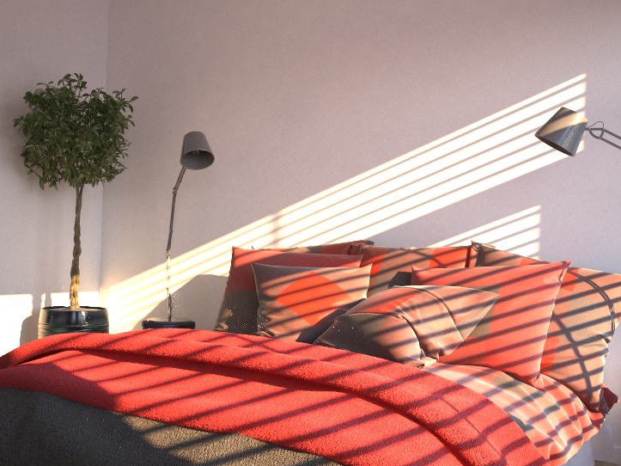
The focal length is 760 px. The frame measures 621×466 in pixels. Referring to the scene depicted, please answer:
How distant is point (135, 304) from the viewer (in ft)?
17.2

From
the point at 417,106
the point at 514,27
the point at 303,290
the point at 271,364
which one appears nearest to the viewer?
the point at 271,364

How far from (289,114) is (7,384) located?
8.53 feet

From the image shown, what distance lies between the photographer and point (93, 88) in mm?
5364

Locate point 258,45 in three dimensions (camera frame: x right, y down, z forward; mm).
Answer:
(-325, -1171, 4793)

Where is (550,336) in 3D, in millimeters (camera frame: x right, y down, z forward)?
(1036, 447, 3324)

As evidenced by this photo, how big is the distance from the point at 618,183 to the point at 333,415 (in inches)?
89.9

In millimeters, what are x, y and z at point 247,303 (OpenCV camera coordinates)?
(-321, 362, 3868)

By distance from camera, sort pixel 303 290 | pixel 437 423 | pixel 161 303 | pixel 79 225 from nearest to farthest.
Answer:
pixel 437 423 < pixel 303 290 < pixel 79 225 < pixel 161 303

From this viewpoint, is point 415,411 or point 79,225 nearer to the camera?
point 415,411

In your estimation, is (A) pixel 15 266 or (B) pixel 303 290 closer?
(B) pixel 303 290

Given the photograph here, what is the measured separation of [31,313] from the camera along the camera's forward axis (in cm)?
491

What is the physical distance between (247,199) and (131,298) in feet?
3.89

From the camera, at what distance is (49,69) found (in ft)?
16.5

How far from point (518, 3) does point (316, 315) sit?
1.92 meters

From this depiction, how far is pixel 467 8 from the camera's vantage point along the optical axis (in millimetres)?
4118

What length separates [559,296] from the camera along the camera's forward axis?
3436 millimetres

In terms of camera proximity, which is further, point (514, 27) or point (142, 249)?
point (142, 249)

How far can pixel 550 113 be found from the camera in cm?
388

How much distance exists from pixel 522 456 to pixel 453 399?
0.25 m

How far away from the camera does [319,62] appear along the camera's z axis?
180 inches

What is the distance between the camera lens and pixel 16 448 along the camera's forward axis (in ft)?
7.69

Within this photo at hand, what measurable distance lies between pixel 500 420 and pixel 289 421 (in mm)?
672
